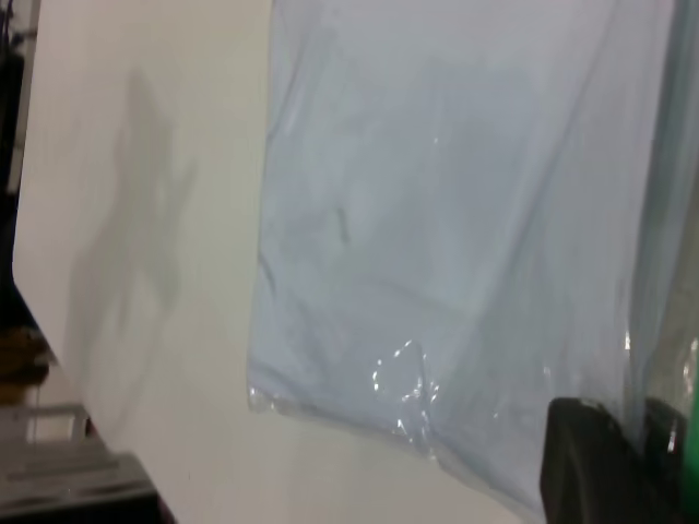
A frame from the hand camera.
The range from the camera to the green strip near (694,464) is 10.5cm.
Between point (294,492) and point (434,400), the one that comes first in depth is point (434,400).
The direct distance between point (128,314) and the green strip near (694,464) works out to 39.2cm.
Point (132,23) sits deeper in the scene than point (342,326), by 20.9cm.
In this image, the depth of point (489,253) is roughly 19.4cm.
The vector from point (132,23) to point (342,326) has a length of 31.6cm.
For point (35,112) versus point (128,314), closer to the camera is point (128,314).
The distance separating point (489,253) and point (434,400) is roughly 4.8cm.
